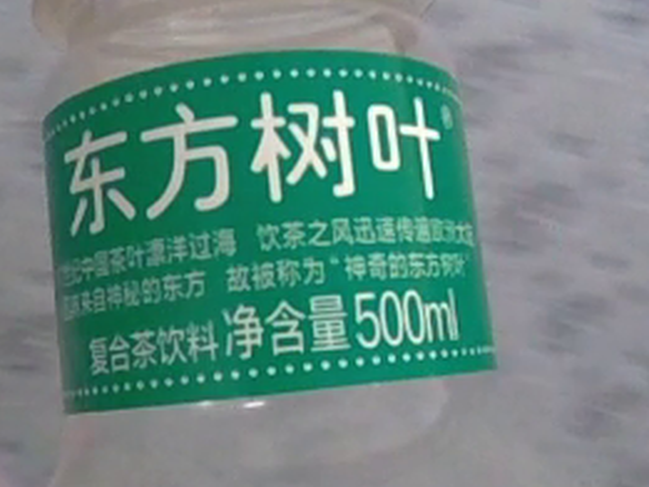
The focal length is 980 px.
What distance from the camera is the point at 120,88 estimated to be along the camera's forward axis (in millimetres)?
83

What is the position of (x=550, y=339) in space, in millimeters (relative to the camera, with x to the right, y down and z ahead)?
(129, 55, 561)

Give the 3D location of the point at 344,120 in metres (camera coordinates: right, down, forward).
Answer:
(0.002, -0.010, 0.082)

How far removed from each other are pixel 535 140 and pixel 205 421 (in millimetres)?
417

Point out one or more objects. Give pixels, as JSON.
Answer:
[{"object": "clear bottle", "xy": [262, 247]}]

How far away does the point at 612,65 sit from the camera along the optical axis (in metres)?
0.45

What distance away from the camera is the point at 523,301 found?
54.1cm

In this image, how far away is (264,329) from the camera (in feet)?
0.25

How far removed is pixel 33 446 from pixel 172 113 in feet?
1.69

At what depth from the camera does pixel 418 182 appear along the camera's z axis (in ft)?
0.28

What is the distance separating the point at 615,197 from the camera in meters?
0.50

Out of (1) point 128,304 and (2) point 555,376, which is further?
(2) point 555,376

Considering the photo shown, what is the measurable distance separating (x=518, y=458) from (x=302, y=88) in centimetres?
3.5

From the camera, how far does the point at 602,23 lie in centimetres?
44.1

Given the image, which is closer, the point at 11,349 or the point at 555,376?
the point at 11,349

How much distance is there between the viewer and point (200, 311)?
3.07 inches

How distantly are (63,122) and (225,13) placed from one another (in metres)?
0.02

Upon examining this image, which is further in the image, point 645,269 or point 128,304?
point 645,269
